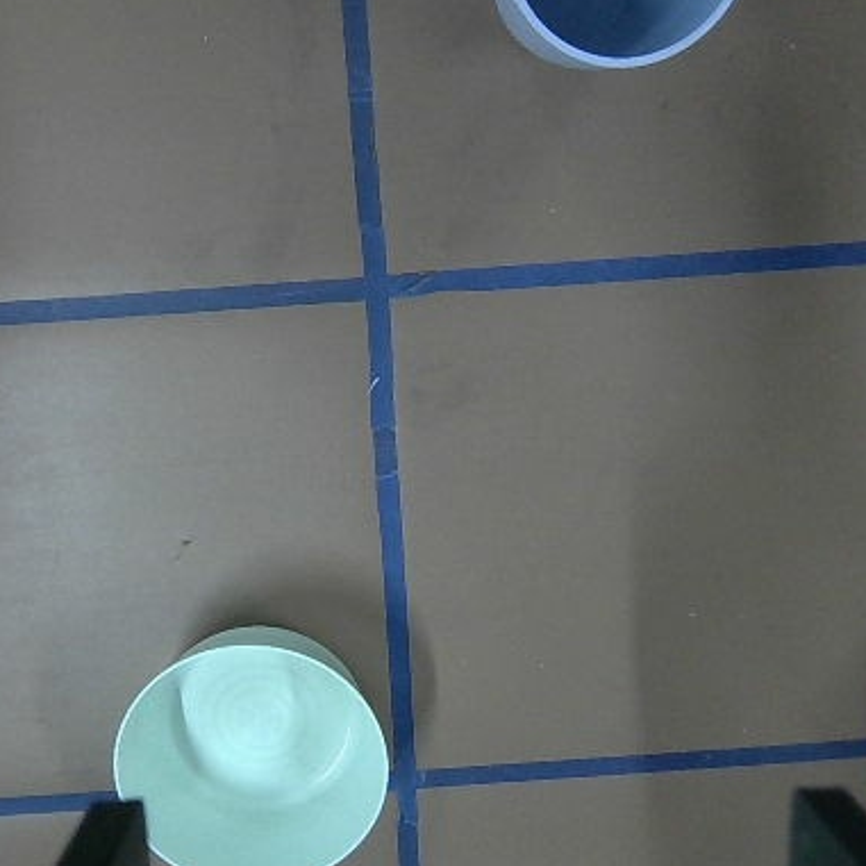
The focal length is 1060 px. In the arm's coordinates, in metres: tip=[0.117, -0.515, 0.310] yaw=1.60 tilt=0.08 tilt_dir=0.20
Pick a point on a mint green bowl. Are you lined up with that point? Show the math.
Mint green bowl: at (251, 753)
Going straight down, the gripper lands at: (402, 433)
Offset right in the picture ≈ -0.076 m
Offset up in the picture ≈ -0.155 m
Picture right, in the arm's axes = (cos(yaw), sin(yaw)) = (cos(1.60), sin(1.60)) = (-0.029, 1.000)
Picture up, in the arm's axes = (-sin(yaw), cos(yaw)) = (-1.000, -0.029)
Move = offset right · picture right + offset up · picture up = -0.076 · (-0.029, 1.000) + (-0.155) · (-1.000, -0.029) = (0.157, -0.072) m
Target = tip + move = (0.117, -0.515) + (0.157, -0.072) = (0.274, -0.587) m
Distance to move = √(0.157² + (-0.072)²) = 0.173 m
Lined up (within 0.02 m)? 0.173 ≥ 0.02, so no
